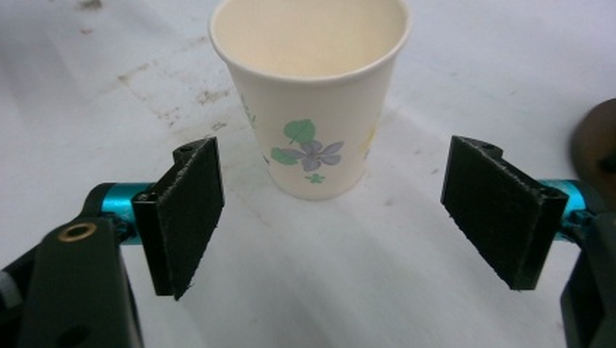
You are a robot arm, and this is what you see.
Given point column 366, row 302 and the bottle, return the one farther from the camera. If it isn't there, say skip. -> skip
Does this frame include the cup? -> yep
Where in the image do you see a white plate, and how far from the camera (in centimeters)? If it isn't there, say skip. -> skip
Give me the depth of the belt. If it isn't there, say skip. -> skip
